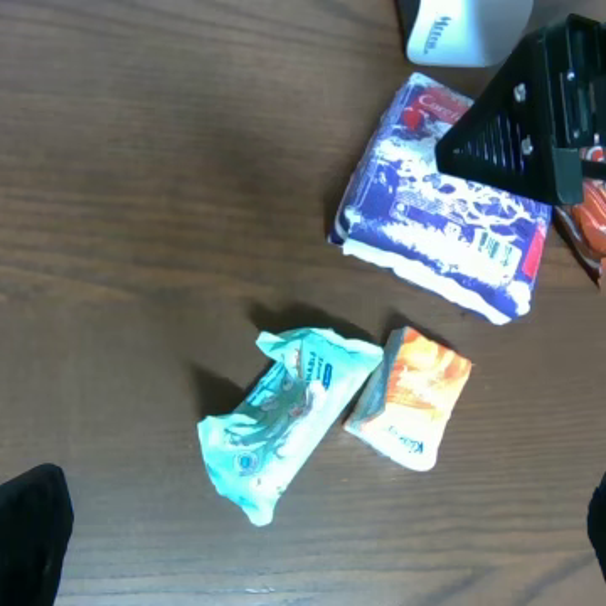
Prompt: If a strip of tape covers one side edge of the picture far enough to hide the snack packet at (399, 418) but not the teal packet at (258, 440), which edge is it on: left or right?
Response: right

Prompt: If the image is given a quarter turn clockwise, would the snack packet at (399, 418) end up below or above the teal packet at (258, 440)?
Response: below

